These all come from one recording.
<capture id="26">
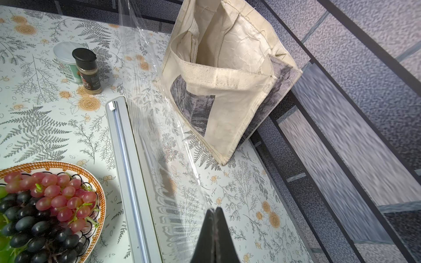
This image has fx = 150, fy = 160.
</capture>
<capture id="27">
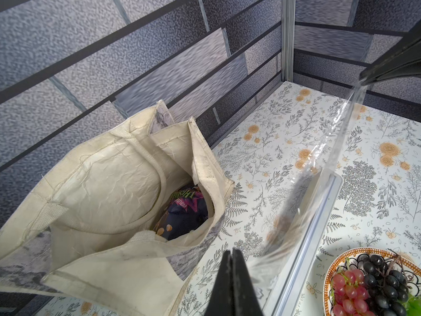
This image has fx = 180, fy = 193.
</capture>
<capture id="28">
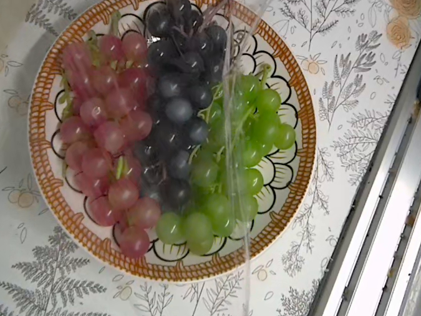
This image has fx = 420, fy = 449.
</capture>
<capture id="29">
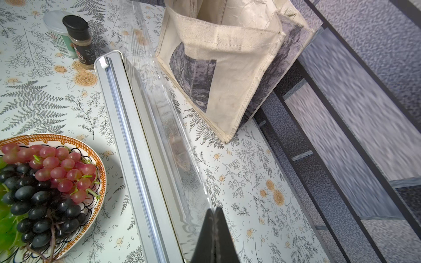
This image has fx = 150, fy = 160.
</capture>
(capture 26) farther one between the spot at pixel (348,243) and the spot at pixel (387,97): the spot at pixel (348,243)
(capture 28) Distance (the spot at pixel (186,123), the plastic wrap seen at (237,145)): 42 millimeters
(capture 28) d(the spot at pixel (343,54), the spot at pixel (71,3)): 242 millimeters
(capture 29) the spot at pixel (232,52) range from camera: 233 millimeters
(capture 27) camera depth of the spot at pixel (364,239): 355 millimeters
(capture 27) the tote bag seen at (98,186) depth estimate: 371 millimeters
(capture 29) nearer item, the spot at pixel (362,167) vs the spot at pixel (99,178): the spot at pixel (99,178)
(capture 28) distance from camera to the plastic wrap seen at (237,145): 303 millimeters
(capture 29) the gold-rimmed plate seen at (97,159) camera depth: 279 millimeters
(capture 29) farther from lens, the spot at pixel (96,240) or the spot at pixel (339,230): the spot at pixel (339,230)
